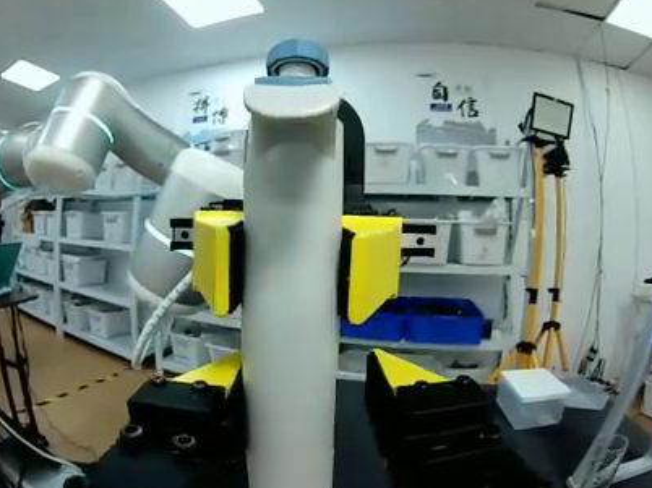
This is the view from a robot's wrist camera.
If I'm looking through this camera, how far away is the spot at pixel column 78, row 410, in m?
About 1.43 m

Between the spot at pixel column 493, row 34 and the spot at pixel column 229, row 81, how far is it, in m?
About 2.23 m

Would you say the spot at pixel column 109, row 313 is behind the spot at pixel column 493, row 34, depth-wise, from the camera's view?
Yep

